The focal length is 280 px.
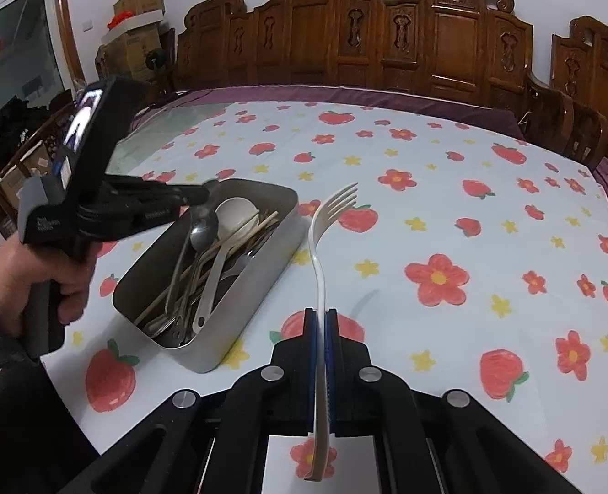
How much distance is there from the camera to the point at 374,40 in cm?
99.6

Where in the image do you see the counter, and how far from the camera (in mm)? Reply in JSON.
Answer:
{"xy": [459, 224], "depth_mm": 313}

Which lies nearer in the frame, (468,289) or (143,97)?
(143,97)

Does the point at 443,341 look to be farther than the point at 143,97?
Yes

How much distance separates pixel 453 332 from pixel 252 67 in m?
1.627

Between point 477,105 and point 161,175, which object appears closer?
point 161,175

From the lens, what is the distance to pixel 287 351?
0.309 ft

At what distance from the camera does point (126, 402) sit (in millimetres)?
204

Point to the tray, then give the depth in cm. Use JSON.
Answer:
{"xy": [266, 279], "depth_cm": 27.0}

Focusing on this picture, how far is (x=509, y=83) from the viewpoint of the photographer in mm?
794

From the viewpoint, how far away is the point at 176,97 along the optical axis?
4.945ft

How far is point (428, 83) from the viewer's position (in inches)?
38.94

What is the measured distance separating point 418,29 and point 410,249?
1.172 metres

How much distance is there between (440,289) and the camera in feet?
0.835

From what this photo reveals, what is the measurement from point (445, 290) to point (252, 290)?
18.7cm

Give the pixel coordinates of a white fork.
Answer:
(320, 221)

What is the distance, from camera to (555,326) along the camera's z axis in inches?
7.69

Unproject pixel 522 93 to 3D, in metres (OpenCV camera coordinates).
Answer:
(0.903, -0.656, 0.781)

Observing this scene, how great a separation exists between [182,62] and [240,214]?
1906 millimetres

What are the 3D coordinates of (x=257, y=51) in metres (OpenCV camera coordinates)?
(-0.273, -1.088, 1.279)
